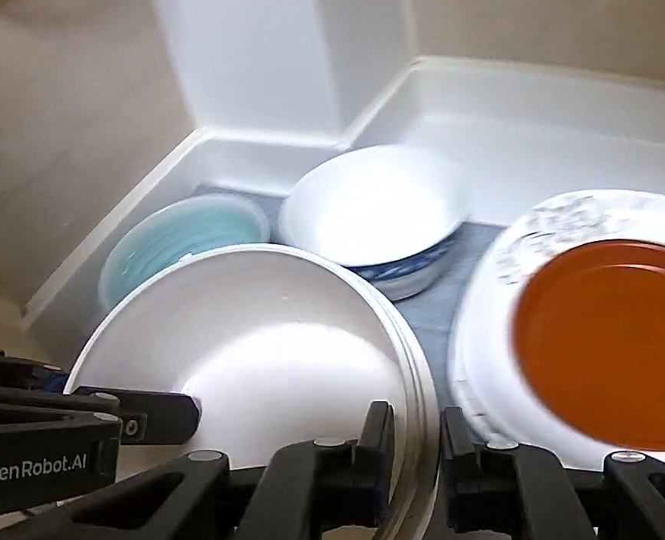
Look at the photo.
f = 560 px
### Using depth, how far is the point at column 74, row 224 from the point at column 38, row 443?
Roughly 12.3 in in a straight line.

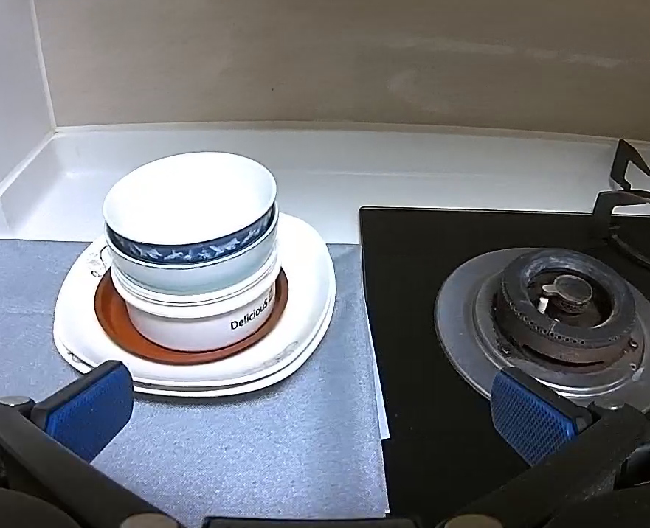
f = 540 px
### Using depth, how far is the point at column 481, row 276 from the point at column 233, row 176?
Roughly 9.1 in in a straight line.

